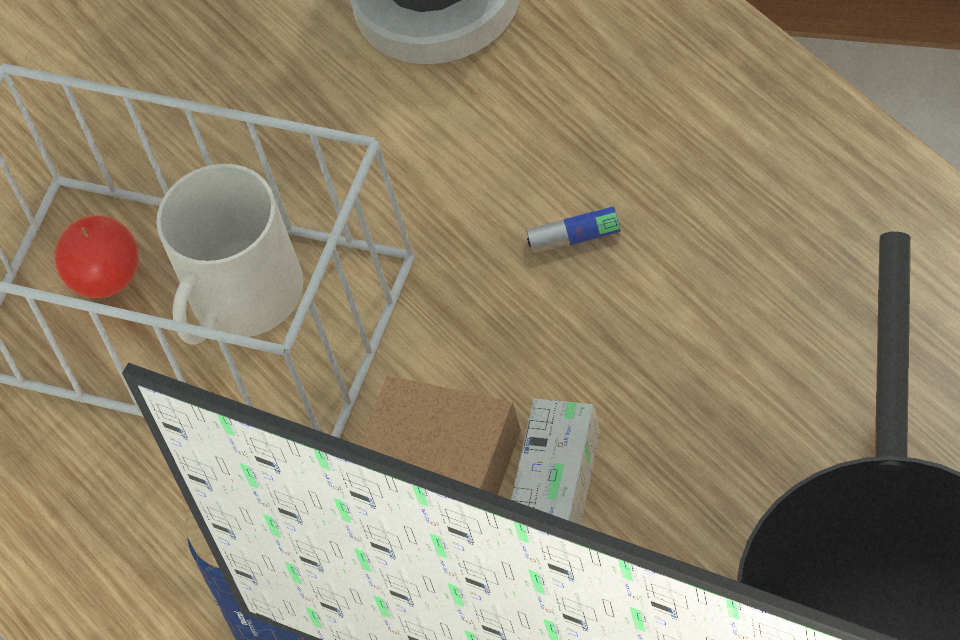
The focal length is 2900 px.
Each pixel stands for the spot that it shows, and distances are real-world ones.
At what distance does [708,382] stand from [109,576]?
46.8cm

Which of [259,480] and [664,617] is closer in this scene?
[664,617]

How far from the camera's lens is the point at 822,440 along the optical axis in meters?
2.119

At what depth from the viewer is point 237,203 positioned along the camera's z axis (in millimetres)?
2246

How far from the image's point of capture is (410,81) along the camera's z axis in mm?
2353

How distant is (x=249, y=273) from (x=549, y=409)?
9.95 inches

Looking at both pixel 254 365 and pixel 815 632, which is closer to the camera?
pixel 815 632

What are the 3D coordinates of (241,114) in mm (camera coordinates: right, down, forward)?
(-178, -153, 2159)

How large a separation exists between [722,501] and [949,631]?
0.194 metres

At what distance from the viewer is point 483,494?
163.1cm

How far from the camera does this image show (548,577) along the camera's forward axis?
5.493ft

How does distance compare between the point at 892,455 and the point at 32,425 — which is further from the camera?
the point at 32,425

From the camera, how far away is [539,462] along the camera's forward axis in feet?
6.885

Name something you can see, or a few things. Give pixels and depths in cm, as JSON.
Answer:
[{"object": "mug", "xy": [222, 229], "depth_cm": 227.2}]

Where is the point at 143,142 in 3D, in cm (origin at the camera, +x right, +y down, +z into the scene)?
(-26.0, -13.7, 224.3)

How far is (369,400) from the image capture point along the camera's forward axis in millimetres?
2198

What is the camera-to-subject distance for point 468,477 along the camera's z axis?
6.883 feet

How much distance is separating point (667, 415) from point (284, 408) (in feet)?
0.962
